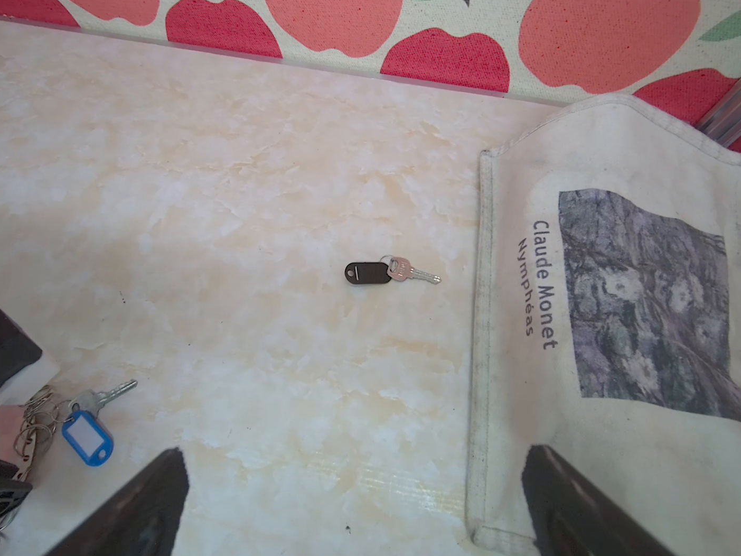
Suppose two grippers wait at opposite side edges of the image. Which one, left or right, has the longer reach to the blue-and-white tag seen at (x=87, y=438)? right
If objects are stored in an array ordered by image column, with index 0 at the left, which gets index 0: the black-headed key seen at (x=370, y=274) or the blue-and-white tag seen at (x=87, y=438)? the blue-and-white tag
